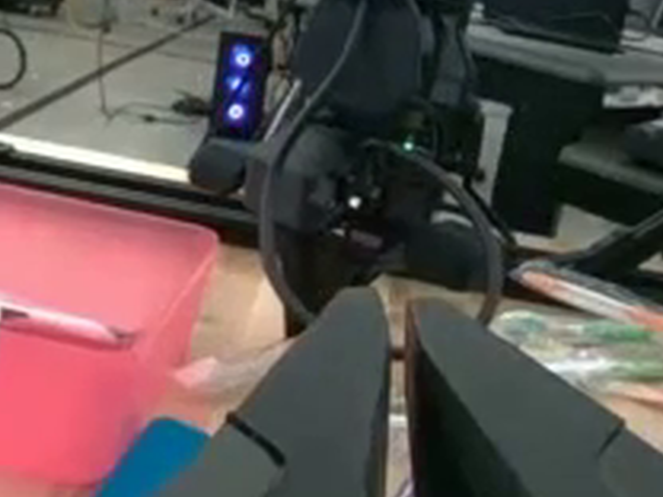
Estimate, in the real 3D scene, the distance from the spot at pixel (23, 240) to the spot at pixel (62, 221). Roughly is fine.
0.02m.
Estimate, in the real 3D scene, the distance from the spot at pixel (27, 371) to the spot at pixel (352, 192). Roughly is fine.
0.16m.
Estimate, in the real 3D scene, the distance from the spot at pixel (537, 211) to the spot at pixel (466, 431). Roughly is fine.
0.70m.
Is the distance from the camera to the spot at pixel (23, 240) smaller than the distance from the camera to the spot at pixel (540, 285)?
Yes.
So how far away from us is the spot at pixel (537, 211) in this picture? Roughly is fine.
0.77m.
